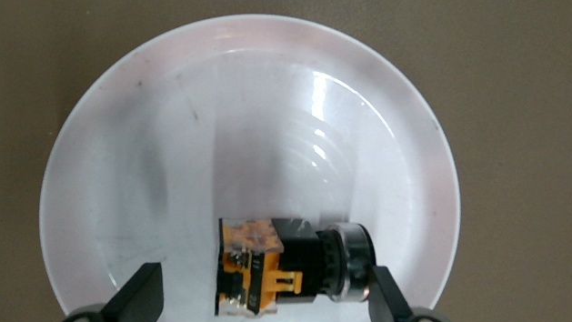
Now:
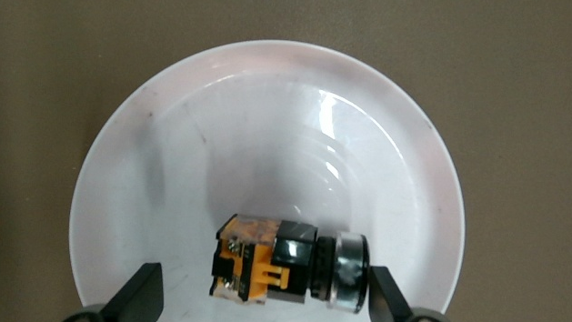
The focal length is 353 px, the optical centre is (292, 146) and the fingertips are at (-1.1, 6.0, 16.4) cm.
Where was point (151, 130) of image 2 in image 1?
[139, 100]
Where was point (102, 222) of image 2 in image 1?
[77, 194]
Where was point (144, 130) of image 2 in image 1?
[131, 99]
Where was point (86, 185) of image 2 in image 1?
[64, 151]
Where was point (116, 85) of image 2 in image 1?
[104, 45]
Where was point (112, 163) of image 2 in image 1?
[93, 131]
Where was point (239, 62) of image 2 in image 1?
[242, 36]
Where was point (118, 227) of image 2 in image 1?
[95, 201]
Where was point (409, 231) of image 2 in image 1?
[401, 230]
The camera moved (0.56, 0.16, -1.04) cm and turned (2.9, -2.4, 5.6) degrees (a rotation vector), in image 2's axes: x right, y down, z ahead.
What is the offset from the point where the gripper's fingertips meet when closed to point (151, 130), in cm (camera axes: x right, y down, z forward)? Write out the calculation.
Same point in image 1: (139, 100)
Lens distortion: small
With the camera's turn undone = (139, 100) rotated by (-2.9, 2.4, -5.6) degrees = (154, 133)
Shift in x = 154 - 151 = 3 px, too small to triangulate
Depth ~ 16.9 cm
Right of the camera = (x - centre x) * depth / focal length = (151 - 292) * 16.9 / 353 = -6.8 cm
Down from the camera = (y - centre y) * depth / focal length = (130 - 146) * 16.9 / 353 = -0.8 cm
From the fingertips = (right, down, depth) - fingertips = (-6.8, -0.8, 16.9) - (-1.1, 6.0, 16.4) = (-5.7, -6.8, 0.5) cm
Between the fingers? no
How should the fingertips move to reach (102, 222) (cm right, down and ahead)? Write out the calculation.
Same point in image 1: (77, 194)
Lens distortion: small
With the camera's turn undone = (77, 194) rotated by (-2.9, 2.4, -5.6) degrees = (101, 231)
Shift in y = 231 - 222 = 9 px, too small to triangulate
Depth ~ 16.7 cm
Right of the camera = (x - centre x) * depth / focal length = (102 - 292) * 16.7 / 353 = -9.0 cm
Down from the camera = (y - centre y) * depth / focal length = (222 - 146) * 16.7 / 353 = 3.6 cm
From the fingertips = (right, down, depth) - fingertips = (-9.0, 3.6, 16.7) - (-1.1, 6.0, 16.4) = (-7.9, -2.4, 0.3) cm
Between the fingers? no
